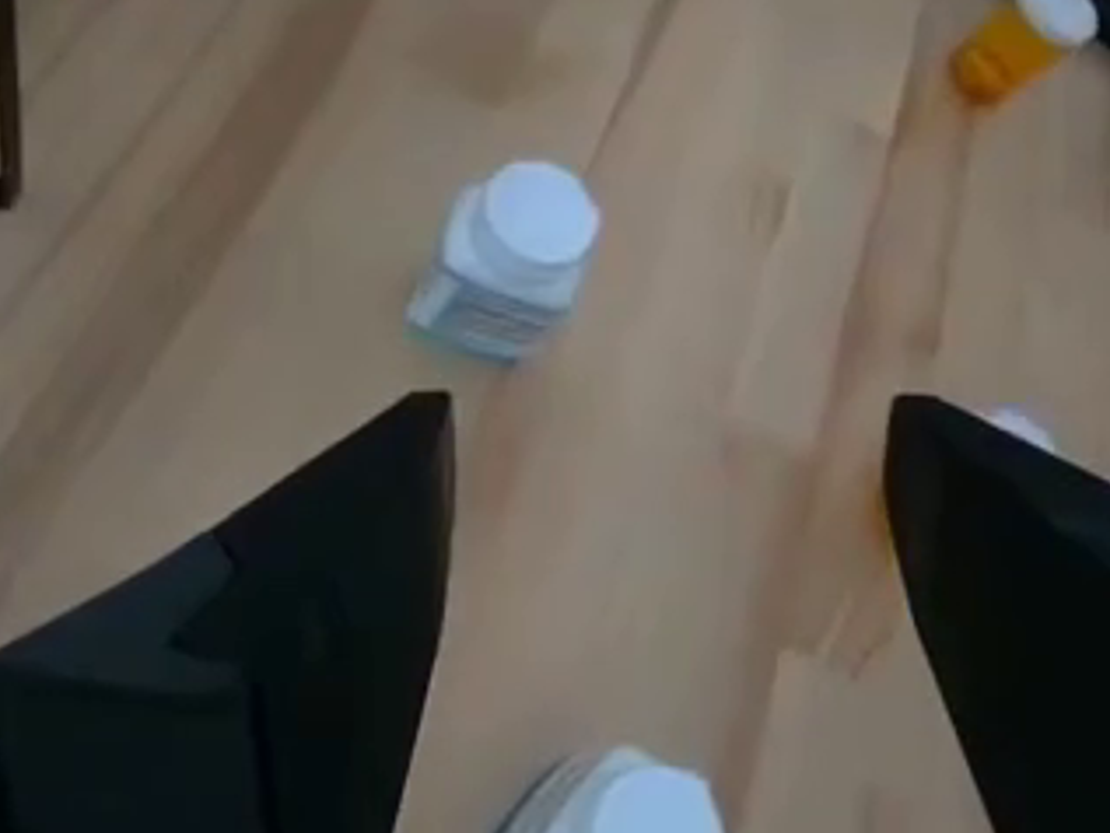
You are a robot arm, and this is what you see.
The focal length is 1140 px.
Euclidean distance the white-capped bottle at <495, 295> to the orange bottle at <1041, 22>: 35 cm
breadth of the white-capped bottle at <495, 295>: 5 cm
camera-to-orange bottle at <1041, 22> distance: 58 cm
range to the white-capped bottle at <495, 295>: 39 cm
